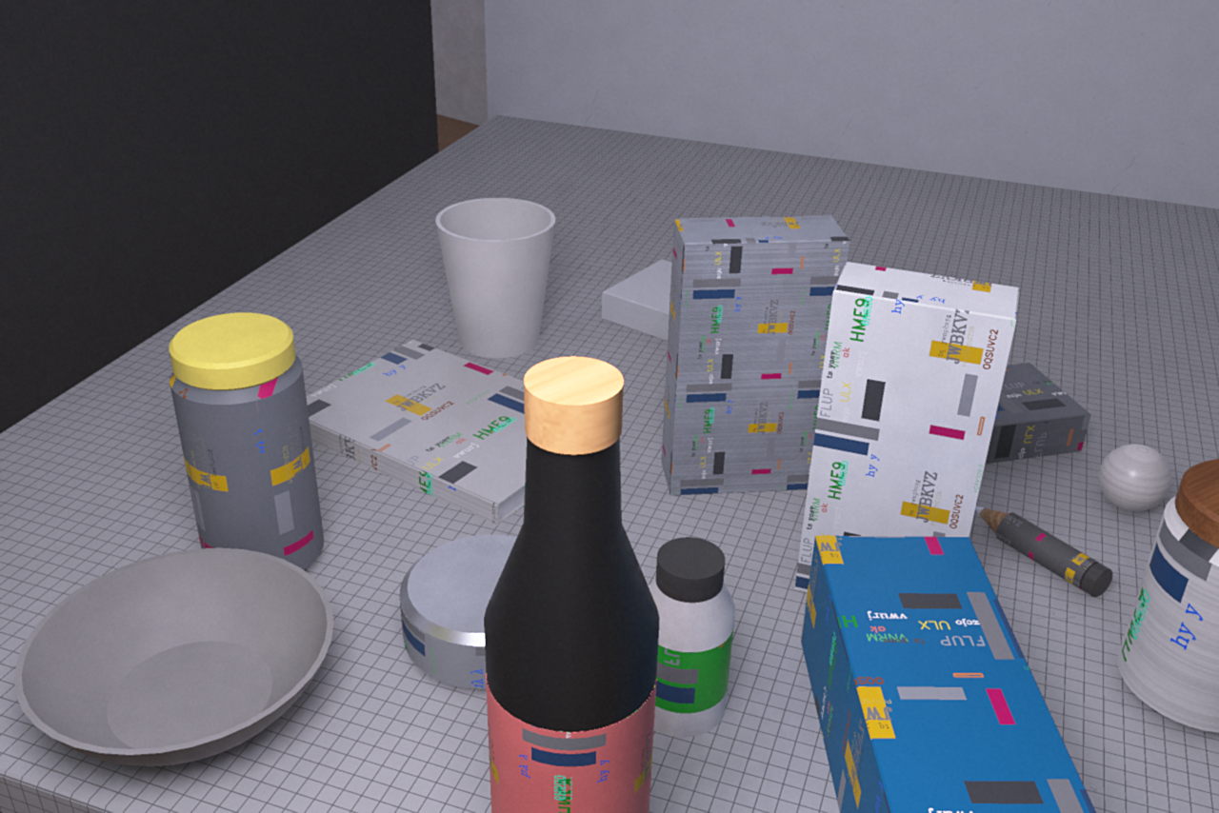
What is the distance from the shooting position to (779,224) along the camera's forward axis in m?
0.651

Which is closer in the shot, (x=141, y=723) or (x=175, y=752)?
(x=175, y=752)

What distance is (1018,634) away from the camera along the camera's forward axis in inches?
23.87

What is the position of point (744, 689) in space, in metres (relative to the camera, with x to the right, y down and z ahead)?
(0.065, 0.137, 0.567)

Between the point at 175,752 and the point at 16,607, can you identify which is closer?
the point at 175,752

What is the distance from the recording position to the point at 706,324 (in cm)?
65.0

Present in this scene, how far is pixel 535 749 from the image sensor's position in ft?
1.291

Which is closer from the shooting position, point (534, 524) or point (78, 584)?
point (534, 524)

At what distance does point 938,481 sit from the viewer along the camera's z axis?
0.573m

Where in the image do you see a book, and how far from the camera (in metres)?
(431,426), 0.742 metres

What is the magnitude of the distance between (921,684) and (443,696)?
8.77 inches

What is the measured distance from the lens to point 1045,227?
1.104m

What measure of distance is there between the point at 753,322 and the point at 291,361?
249mm

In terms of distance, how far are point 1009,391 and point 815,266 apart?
20.9cm

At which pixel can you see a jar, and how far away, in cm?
(247, 436), 57.4 cm

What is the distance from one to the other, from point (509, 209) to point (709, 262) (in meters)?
0.277

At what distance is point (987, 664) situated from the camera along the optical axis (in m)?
0.488

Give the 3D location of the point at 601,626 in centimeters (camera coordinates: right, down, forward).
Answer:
(-0.3, 7.0, 37.4)

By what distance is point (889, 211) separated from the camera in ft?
3.705
